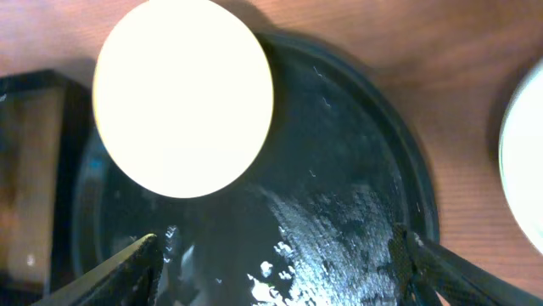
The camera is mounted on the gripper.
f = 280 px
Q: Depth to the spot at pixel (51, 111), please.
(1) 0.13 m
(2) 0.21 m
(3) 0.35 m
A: 3
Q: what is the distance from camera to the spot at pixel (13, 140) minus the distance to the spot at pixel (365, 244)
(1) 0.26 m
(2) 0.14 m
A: 2
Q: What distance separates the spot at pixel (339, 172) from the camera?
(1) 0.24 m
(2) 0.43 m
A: 1
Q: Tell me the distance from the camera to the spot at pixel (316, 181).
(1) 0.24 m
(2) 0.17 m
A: 1
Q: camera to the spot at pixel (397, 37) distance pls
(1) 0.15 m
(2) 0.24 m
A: 2
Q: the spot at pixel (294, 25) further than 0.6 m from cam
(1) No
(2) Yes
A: 1
